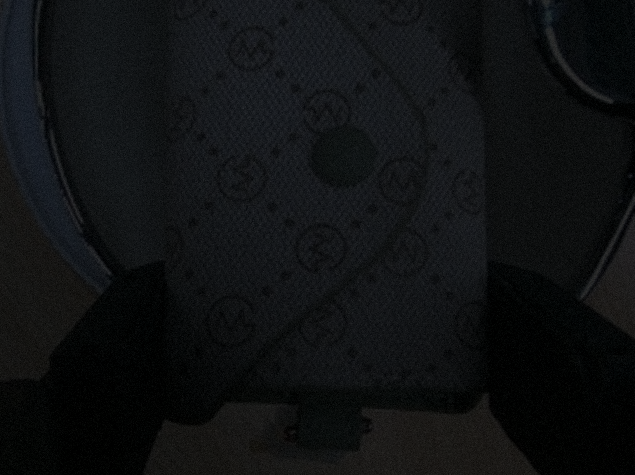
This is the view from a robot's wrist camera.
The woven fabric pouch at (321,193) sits 8.2 cm from the camera.
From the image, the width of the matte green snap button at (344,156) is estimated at 1.0 cm.
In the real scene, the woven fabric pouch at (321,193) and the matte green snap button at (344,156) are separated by 0.7 cm, point to point.
